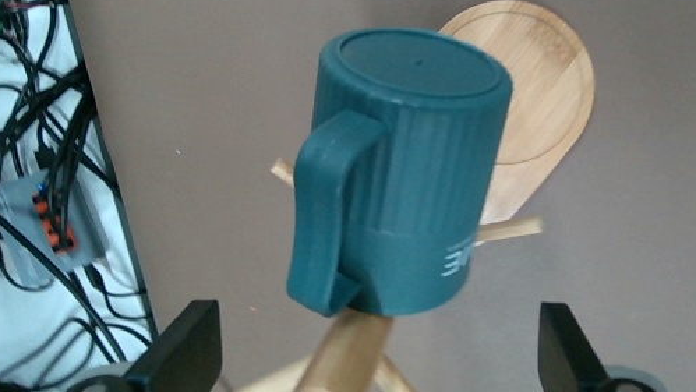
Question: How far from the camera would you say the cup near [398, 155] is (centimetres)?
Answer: Around 18.7 centimetres.

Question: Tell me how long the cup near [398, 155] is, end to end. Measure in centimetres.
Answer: I make the cup near [398, 155] about 12.1 centimetres.

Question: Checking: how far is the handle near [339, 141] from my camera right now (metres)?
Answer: I'd say 0.173 metres.

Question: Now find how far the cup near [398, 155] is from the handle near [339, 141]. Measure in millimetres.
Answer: It's about 24 millimetres.

